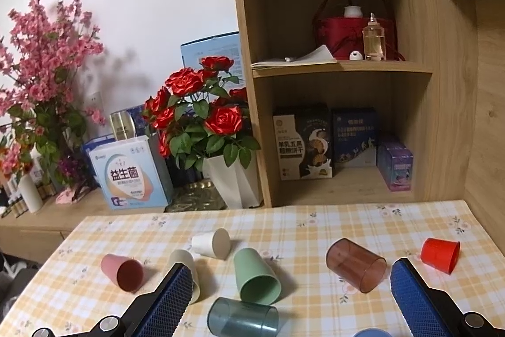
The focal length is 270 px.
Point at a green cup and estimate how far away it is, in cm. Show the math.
Pixel: (265, 291)
Endpoints: (236, 282), (273, 271)
Apparent size = sqrt((273 - 236)**2 + (282 - 271)**2) = 39 px
Physical size ~ 6.3 cm
Distance = focal length * physical size / apparent size = 270 * 6.3 / 39 = 43.6 cm
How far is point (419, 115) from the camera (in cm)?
64.2
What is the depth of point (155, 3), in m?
0.75
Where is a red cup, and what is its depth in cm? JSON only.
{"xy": [439, 255], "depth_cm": 43.8}
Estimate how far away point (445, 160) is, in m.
0.61
